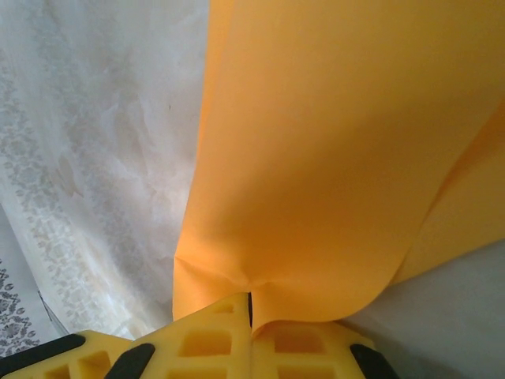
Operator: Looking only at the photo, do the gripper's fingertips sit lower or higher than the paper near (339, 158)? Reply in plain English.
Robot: The gripper's fingertips are lower in the photo.
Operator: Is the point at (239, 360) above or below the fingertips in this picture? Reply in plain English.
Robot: The point at (239, 360) appears below the fingertips in the picture.
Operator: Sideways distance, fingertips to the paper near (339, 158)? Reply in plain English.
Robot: Compared with the fingertips, the paper near (339, 158) sits off to the side by 16 millimeters right.
